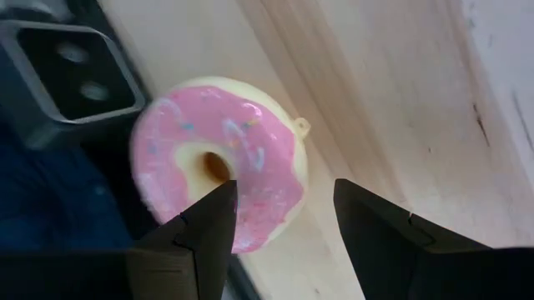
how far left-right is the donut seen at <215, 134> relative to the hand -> Left 1.1 inches
